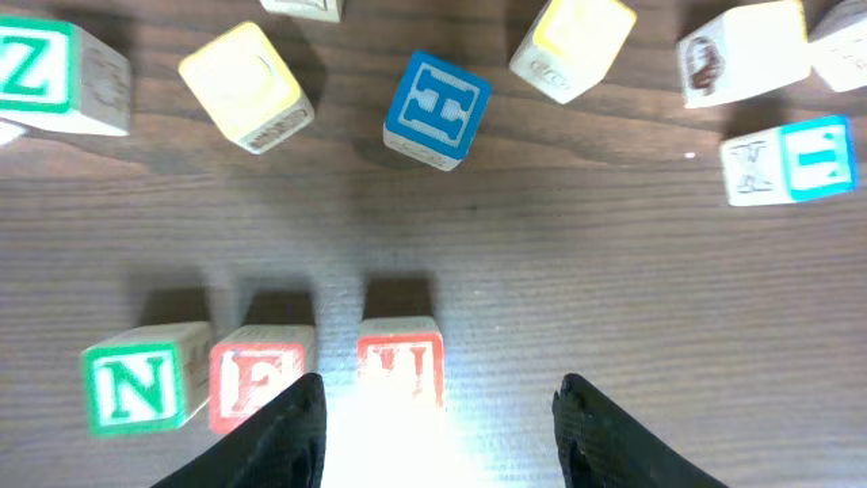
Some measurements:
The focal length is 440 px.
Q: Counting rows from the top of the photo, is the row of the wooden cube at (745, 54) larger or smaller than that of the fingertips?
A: Smaller
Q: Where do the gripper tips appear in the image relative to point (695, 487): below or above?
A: Above
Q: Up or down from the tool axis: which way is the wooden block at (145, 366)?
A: Down
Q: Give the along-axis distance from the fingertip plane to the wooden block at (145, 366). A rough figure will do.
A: 4 cm
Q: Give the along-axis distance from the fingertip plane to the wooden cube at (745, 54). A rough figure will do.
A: 11 cm
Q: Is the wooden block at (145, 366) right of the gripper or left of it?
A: Left
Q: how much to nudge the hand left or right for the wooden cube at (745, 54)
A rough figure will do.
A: 12 cm right
